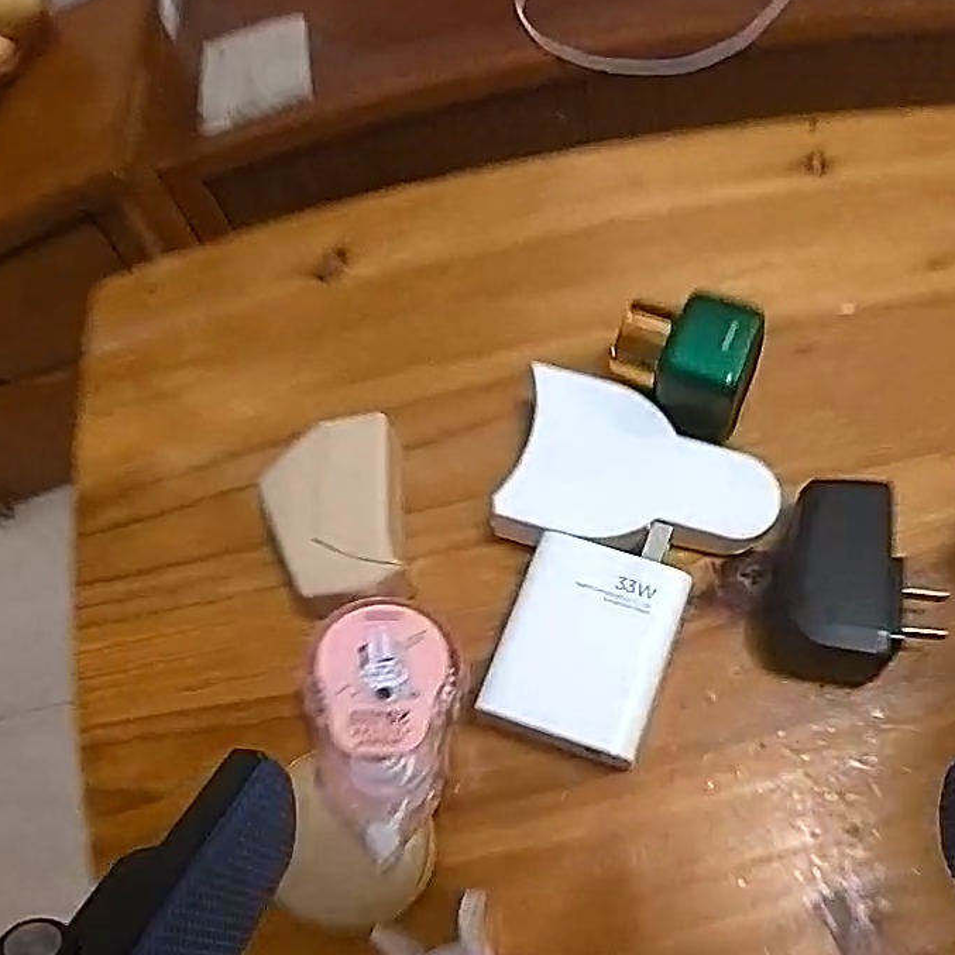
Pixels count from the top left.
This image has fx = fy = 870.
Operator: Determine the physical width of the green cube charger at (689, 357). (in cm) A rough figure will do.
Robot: The green cube charger at (689, 357) measures 4 cm across.
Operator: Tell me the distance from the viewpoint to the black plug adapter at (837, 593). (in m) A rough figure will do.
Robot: In this image, the depth of the black plug adapter at (837, 593) is roughly 0.24 m.
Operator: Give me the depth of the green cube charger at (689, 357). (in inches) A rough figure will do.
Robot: The range from the camera to the green cube charger at (689, 357) is 10 in.
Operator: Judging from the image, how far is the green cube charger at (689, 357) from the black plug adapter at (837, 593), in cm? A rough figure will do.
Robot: From the green cube charger at (689, 357) to the black plug adapter at (837, 593) it is 8 cm.
